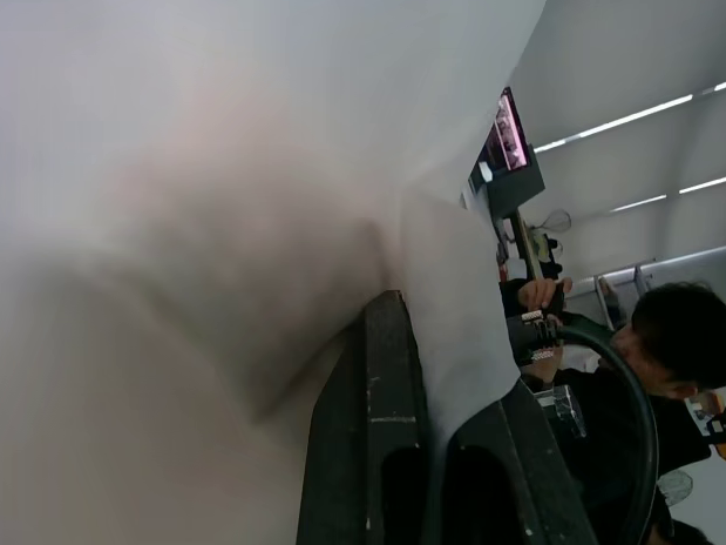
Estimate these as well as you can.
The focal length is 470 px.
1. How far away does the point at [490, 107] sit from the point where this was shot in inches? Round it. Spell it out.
four inches
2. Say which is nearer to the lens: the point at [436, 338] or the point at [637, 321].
the point at [436, 338]
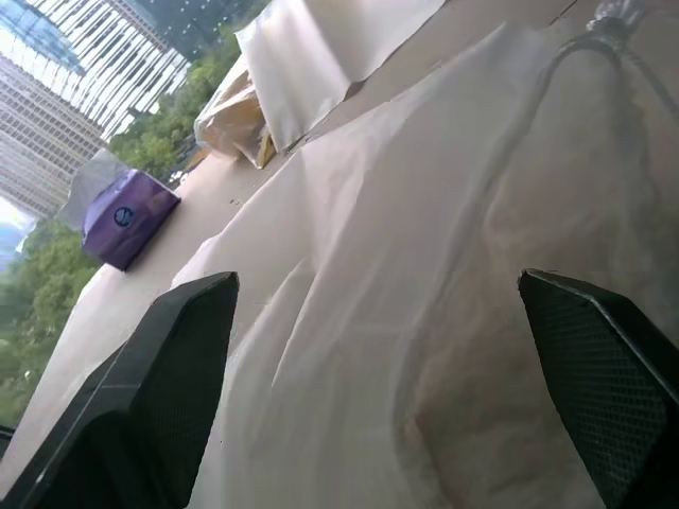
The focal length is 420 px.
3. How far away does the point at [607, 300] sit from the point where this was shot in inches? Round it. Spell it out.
three inches
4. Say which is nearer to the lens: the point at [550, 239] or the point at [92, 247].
the point at [550, 239]
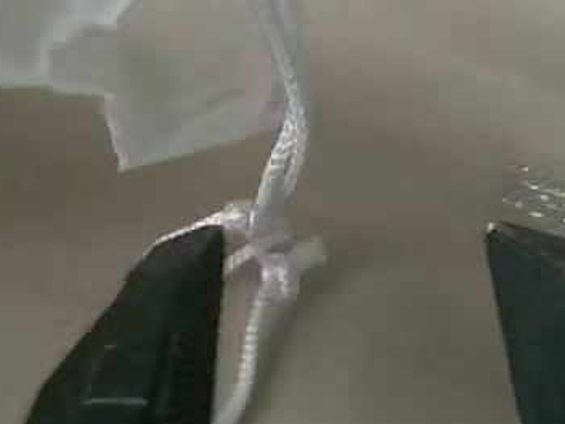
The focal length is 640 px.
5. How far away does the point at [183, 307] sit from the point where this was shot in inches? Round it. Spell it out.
three inches
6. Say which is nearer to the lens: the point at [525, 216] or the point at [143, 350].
the point at [143, 350]
